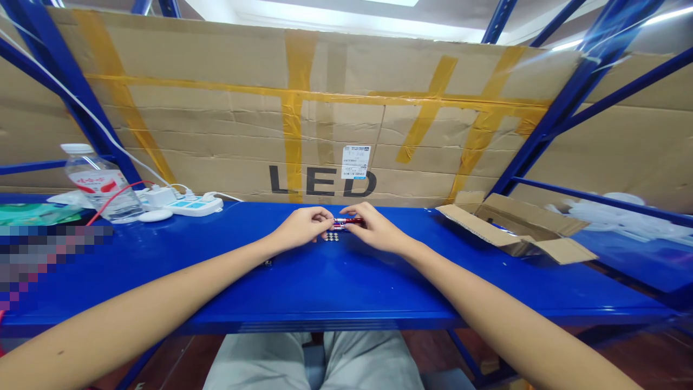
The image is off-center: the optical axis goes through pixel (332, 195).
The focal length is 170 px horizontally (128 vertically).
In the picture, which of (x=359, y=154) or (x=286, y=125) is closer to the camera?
(x=286, y=125)

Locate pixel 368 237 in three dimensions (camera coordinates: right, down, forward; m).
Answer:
(0.062, 0.094, 0.290)

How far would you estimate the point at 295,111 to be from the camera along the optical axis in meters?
0.420

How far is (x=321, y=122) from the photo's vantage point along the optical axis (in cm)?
43.3

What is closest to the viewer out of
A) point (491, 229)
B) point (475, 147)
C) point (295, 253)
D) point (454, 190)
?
point (295, 253)

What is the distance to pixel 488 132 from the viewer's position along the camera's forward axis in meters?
0.466

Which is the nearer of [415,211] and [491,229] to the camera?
[491,229]

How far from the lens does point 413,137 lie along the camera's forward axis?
1.506 feet

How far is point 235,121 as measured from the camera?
42.2 cm

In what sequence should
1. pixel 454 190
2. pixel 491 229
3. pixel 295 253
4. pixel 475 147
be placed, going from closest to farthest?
pixel 295 253, pixel 491 229, pixel 475 147, pixel 454 190

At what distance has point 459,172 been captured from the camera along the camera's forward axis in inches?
21.31

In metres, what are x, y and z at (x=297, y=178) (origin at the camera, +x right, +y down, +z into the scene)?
(-0.109, -0.071, 0.531)

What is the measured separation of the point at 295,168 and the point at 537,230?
2.177 ft

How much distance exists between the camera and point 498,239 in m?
0.361

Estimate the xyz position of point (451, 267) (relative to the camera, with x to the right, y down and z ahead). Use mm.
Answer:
(175, 140, 251)

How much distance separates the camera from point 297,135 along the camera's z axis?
0.453 meters

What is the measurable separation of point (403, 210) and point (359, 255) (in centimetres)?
36.5

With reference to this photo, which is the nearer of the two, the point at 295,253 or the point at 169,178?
the point at 295,253

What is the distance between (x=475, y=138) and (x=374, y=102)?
12.29 inches

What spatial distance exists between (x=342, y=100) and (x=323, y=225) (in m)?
0.395

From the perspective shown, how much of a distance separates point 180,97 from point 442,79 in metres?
0.611

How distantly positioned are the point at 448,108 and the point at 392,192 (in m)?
0.318

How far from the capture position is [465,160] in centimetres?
51.6
